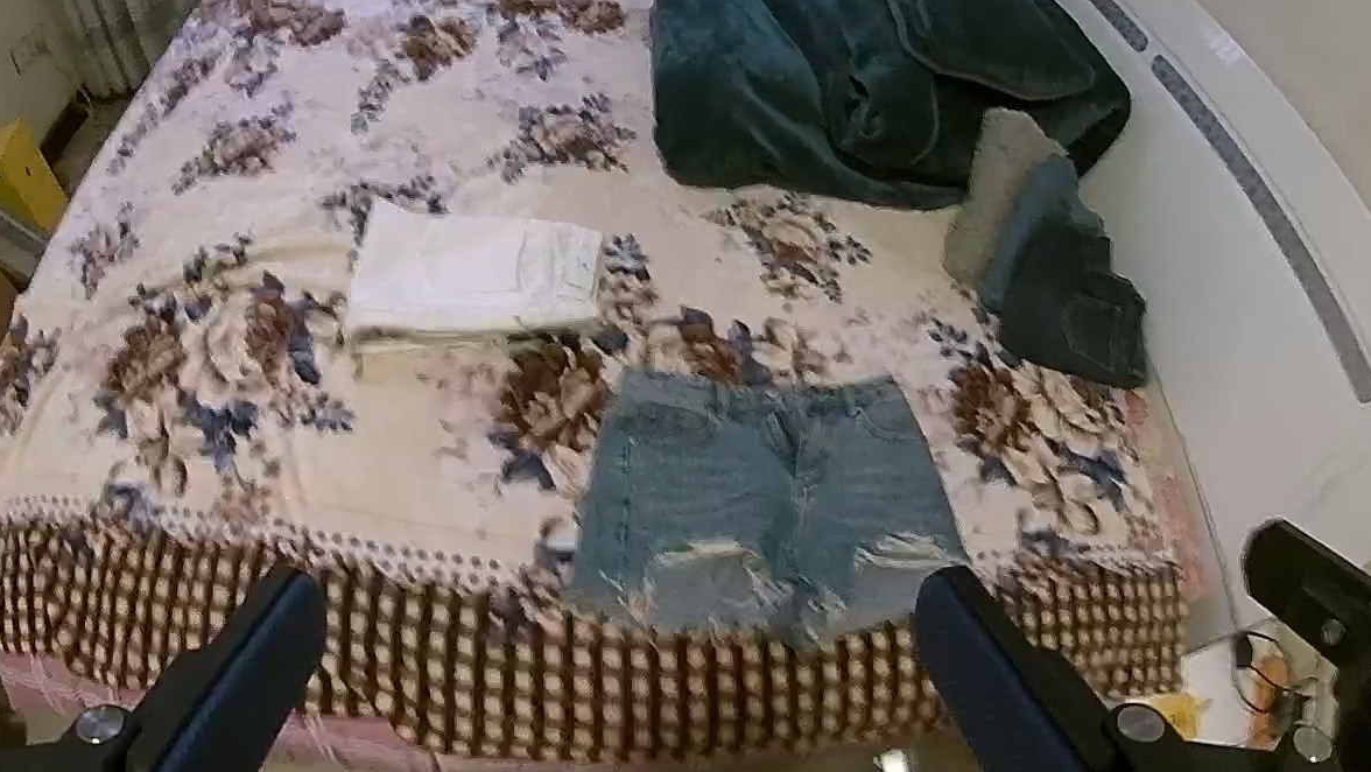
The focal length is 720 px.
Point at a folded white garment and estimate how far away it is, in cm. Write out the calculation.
Pixel: (479, 275)
Edges: (353, 272), (598, 296)
Size in pixels = √((598 - 353)² + (296 - 272)²) = 246 px
Actual size ≈ 34.6 cm
Depth = focal length × actual size / size in pixels = 720 × 34.6 / 246 = 101.3 cm
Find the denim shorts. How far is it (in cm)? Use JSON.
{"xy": [757, 496], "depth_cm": 81.5}
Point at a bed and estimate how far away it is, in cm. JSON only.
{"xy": [239, 411], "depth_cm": 83.6}
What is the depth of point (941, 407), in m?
0.92
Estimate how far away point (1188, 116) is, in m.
0.90
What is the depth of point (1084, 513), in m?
0.83
